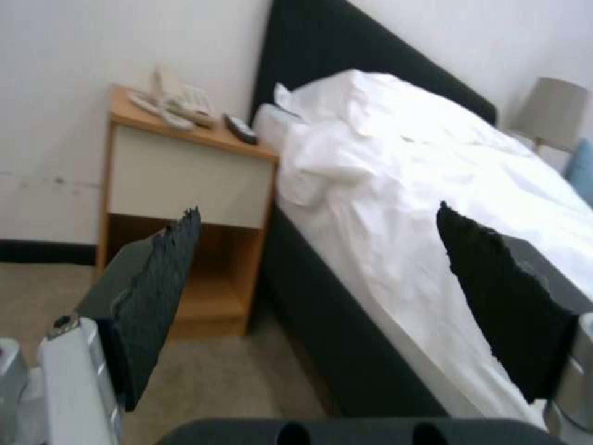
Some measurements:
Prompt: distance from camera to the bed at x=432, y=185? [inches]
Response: 20.1 in

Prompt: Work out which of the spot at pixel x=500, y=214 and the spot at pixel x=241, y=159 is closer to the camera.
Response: the spot at pixel x=500, y=214

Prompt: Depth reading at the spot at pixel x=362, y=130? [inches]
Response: 25.8 in

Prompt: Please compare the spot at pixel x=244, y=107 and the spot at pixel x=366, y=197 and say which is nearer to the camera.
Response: the spot at pixel x=366, y=197

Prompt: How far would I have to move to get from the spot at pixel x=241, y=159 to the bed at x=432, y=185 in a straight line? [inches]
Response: 16.0 in

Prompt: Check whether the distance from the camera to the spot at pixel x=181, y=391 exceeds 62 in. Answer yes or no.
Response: no

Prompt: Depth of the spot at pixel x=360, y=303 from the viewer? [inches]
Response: 20.4 in

